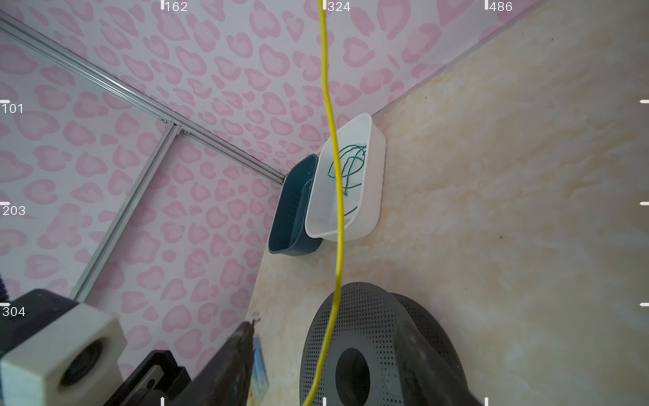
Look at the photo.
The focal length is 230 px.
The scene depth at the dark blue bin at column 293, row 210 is 25.9 inches.
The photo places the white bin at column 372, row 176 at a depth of 15.7 inches.
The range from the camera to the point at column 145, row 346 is 24.0 inches.
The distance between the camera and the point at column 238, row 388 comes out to 3.1 inches.
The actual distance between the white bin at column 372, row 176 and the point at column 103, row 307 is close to 28.7 inches.
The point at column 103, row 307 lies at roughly 22.7 inches from the camera.
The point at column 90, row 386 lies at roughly 4.6 inches from the camera.
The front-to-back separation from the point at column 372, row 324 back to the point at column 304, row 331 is 7.6 inches.
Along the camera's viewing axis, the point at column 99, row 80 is 25.2 inches out.
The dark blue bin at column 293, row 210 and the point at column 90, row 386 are 21.6 inches apart.
